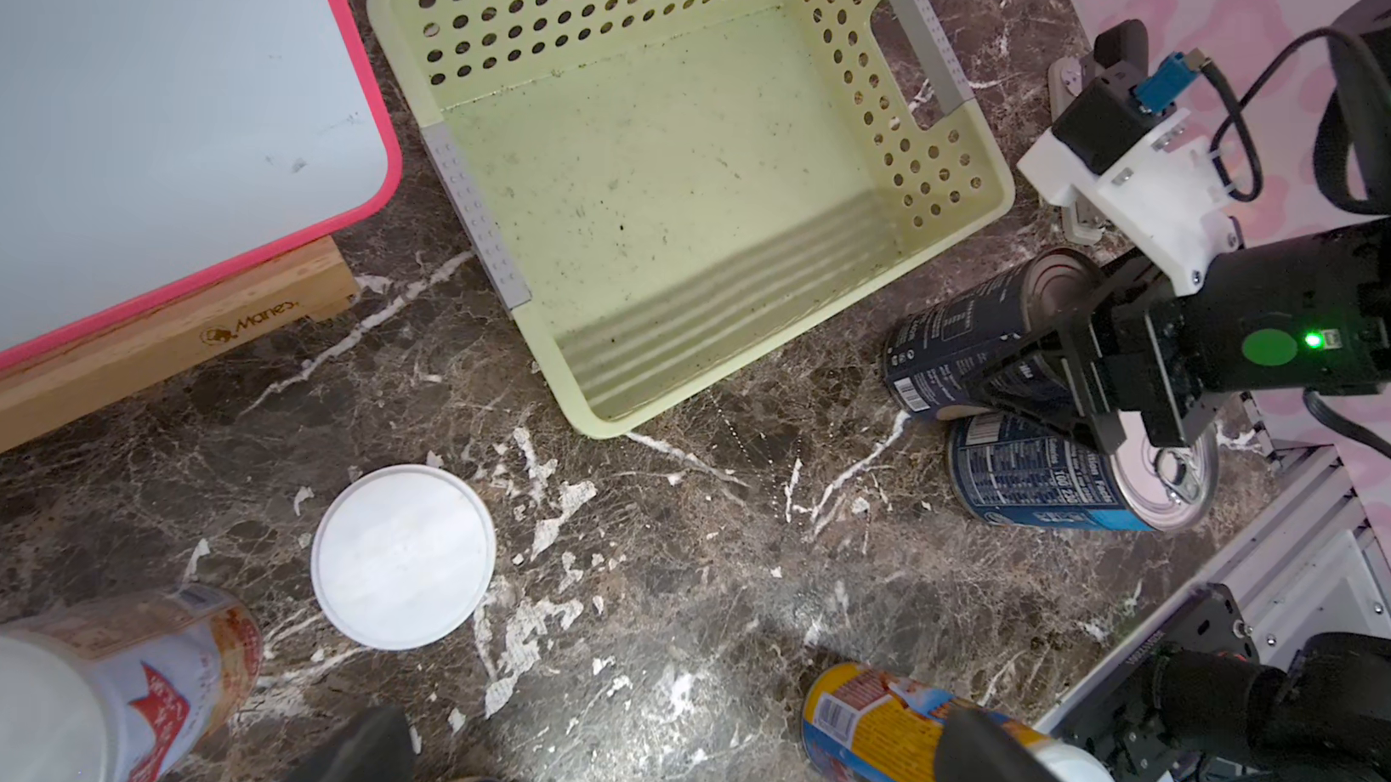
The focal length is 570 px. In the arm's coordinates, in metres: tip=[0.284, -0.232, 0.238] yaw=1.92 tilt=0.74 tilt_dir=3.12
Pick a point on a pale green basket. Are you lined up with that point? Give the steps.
Pale green basket: pixel (693, 169)
Where the gripper would land if lowered straight down: (540, 607)
Offset right in the picture ≈ 0.084 m
Offset up in the picture ≈ 0.249 m
Picture right, in the arm's axes = (cos(yaw), sin(yaw)) = (cos(1.92), sin(1.92)) = (-0.342, 0.940)
Picture up, in the arm's axes = (-sin(yaw), cos(yaw)) = (-0.940, -0.342)
Move = offset right × picture right + offset up × picture up = 0.084 × (-0.342, 0.940) + 0.249 × (-0.940, -0.342) = (-0.263, -0.006) m
New position = tip + move = (0.284, -0.232) + (-0.263, -0.006) = (0.021, -0.238) m
Length of the move = √((-0.263)² + (-0.006)²) = 0.263 m
Lined up (within 0.02 m)? 0.263 ≥ 0.02, so no
